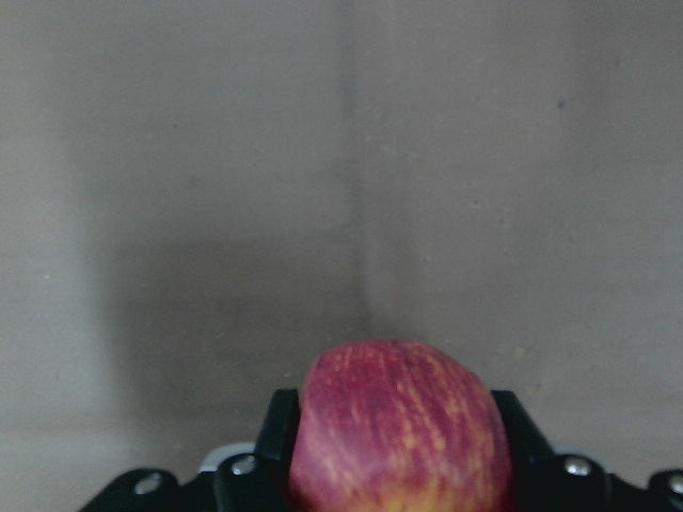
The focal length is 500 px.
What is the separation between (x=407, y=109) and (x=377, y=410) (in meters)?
0.08

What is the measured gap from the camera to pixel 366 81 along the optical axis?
0.14m

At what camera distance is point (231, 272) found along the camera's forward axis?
15.7cm

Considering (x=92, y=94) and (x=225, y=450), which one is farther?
(x=92, y=94)

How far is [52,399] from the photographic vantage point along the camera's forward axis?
0.17m

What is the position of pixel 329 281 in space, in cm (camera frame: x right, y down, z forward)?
(-0.7, 0.8, 15.6)

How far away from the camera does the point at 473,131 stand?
0.469 feet

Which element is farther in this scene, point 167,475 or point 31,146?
point 31,146

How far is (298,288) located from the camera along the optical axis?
0.16m

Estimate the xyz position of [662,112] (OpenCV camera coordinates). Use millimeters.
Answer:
(87, -40, 139)

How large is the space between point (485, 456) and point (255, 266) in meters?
0.09

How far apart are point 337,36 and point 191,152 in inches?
2.13

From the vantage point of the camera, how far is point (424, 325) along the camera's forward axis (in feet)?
0.52

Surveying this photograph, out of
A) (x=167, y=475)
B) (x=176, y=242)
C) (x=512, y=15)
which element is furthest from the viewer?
(x=176, y=242)

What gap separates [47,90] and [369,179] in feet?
0.32

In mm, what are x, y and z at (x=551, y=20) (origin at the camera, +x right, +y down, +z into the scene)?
(54, -64, 135)

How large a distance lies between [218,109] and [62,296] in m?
0.08

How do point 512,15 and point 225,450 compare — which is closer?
point 225,450

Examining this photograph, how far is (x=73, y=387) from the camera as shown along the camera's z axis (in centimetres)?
17.1

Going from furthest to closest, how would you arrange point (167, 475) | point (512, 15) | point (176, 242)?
1. point (176, 242)
2. point (512, 15)
3. point (167, 475)

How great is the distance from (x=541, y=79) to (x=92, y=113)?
130mm

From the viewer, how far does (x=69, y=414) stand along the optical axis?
17.4 centimetres

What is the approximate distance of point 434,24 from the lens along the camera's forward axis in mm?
136
